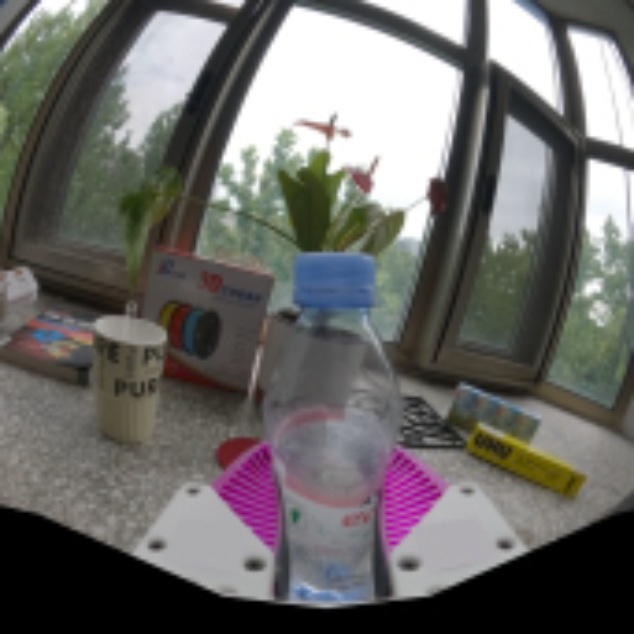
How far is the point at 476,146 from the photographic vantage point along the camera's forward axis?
0.791 meters

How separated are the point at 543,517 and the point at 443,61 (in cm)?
126.9

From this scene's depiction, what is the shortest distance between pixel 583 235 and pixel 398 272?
2.872 ft

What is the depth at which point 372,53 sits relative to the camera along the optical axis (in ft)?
2.452

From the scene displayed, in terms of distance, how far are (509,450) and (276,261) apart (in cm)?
71.2

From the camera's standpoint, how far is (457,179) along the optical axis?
0.864 metres

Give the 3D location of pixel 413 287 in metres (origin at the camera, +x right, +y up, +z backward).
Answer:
(0.285, 0.088, -0.931)

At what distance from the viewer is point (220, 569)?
0.193 ft

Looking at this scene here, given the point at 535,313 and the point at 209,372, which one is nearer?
the point at 209,372

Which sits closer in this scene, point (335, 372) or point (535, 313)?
point (335, 372)

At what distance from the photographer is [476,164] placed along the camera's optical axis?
31.16 inches

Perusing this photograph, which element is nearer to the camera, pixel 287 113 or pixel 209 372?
pixel 209 372

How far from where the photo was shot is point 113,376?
0.283 meters

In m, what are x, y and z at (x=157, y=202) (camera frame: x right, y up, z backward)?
(-0.258, 0.184, -0.454)

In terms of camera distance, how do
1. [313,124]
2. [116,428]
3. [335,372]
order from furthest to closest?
[313,124] > [116,428] > [335,372]

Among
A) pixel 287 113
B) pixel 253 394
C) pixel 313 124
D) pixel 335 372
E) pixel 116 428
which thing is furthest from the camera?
pixel 287 113

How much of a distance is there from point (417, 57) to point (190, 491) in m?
1.199

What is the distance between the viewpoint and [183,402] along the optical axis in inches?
17.76

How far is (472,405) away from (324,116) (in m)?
0.826

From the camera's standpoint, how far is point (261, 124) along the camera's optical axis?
761mm

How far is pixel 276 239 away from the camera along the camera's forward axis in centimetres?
84.5

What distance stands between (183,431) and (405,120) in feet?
3.186

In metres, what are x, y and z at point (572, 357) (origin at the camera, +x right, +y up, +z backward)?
(1.017, -0.166, -0.982)
